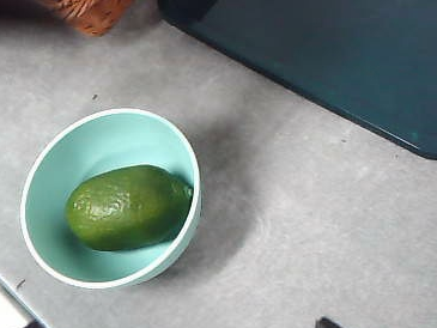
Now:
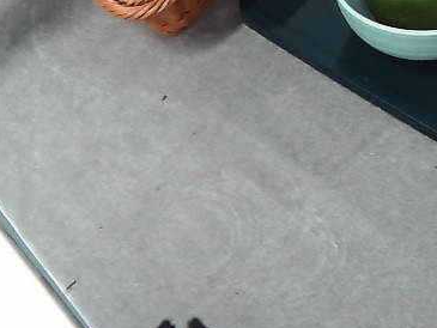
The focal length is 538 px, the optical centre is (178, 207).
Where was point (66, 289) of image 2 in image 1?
[16, 287]
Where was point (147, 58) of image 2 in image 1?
[76, 59]
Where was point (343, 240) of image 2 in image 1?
[266, 214]
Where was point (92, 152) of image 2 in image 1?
[30, 155]
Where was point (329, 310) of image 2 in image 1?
[259, 280]
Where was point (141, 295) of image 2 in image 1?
hidden
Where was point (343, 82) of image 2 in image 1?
[257, 69]
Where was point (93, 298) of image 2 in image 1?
[43, 293]
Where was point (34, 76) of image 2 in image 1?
out of view
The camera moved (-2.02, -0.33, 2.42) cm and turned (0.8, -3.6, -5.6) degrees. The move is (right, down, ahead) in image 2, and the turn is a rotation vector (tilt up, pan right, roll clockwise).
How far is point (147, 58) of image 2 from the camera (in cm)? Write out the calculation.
In image 1: (76, 59)
Lens distortion: small
With the camera's turn undone = (76, 59) rotated by (-0.8, 3.6, 5.6) degrees = (125, 61)
Shift in x = 125 - 147 = -22 px
Pixels from centre = 125 - 178 = -53 px
Depth = (focal length * move right - pixels from centre * move ahead) / shift = (538 * (-2.02) - (-53) * 2.42) / (-22) = (-1086.76 - (-128.26)) / (-22) = -958.5 / (-22) = 43.6 cm
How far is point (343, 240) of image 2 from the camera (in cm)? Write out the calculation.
In image 1: (266, 214)
Lens distortion: small
With the camera's turn undone = (266, 214) rotated by (-0.8, 3.6, 5.6) degrees = (300, 232)
Shift in x = 300 - 343 = -43 px
Pixels from centre = 300 - 178 = 122 px
Depth = (focal length * move right - pixels from centre * move ahead) / shift = (538 * (-2.02) - 122 * 2.42) / (-43) = (-1086.76 - 295.24) / (-43) = -1382 / (-43) = 32.1 cm
